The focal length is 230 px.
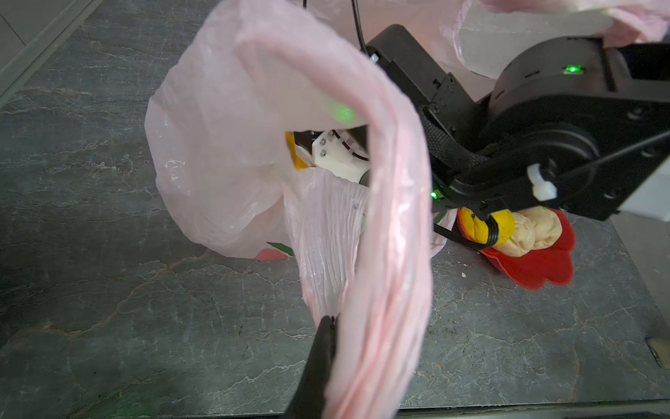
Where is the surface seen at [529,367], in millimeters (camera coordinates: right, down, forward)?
(278, 225, 334)

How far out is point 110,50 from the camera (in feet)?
1.187

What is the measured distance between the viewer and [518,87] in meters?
0.111

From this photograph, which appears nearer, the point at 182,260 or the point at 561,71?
the point at 561,71

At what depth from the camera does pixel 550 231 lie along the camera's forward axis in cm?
37.1

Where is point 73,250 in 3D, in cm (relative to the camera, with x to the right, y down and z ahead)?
(-27.3, 5.1, 24.5)

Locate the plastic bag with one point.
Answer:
(224, 145)

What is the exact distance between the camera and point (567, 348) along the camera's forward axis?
0.366 m

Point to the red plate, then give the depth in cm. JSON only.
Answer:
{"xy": [543, 268], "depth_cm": 37.1}

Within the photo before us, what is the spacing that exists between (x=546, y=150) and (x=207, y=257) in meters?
0.310

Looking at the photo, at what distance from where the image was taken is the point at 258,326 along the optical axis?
0.262m

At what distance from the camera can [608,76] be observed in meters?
0.093

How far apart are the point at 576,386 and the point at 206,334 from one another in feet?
1.678

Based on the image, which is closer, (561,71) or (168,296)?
(561,71)

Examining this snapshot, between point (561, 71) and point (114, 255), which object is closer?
point (561, 71)

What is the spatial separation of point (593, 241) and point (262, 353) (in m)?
0.679

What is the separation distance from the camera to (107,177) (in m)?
0.285

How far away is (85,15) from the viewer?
1.239ft

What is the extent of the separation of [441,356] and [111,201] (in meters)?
0.445
